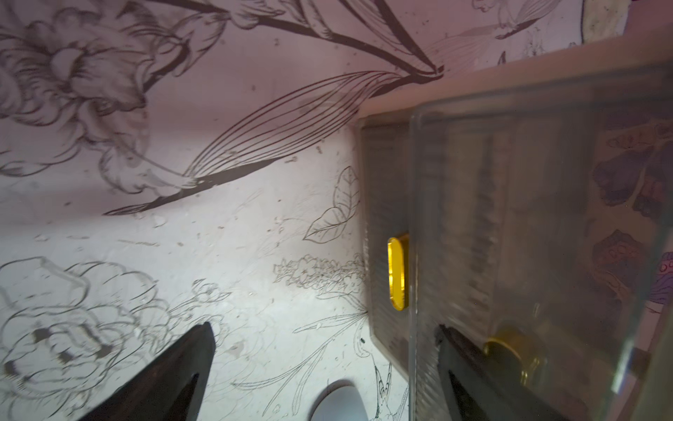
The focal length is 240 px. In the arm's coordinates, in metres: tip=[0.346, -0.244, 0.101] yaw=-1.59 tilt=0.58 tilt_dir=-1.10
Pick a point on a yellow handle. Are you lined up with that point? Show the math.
Yellow handle: pixel (398, 285)
Going straight down, the gripper lands at: (263, 256)
Offset right in the picture ≈ 0.068 m
Offset up in the picture ≈ -0.009 m
Picture right, in the arm's axes = (cos(yaw), sin(yaw)) = (cos(-1.59), sin(-1.59)) = (-0.019, -1.000)
Picture up, in the arm's axes = (-sin(yaw), cos(yaw)) = (1.000, -0.019)
Move = offset right × picture right + offset up × picture up = 0.068 × (-0.019, -1.000) + (-0.009) × (1.000, -0.019) = (-0.010, -0.068) m
New position = tip + move = (0.346, -0.244) + (-0.010, -0.068) = (0.336, -0.312) m
Length of the move = √((-0.010)² + (-0.068)²) = 0.069 m
Lined up (within 0.02 m)? 0.069 ≥ 0.02, so no
